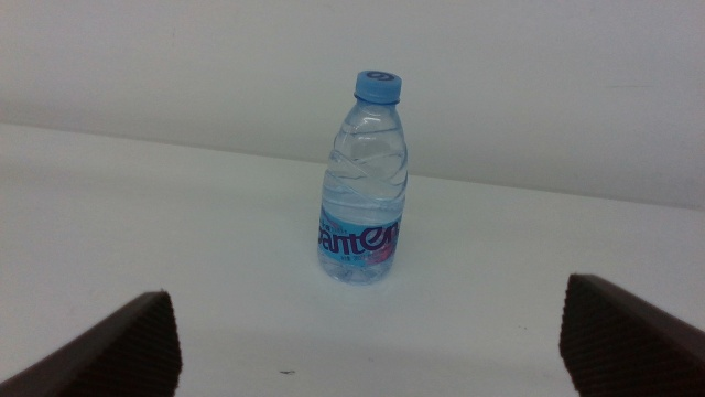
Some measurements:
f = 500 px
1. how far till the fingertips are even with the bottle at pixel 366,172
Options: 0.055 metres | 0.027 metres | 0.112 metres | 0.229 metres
0.229 metres
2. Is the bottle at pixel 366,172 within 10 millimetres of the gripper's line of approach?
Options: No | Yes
No
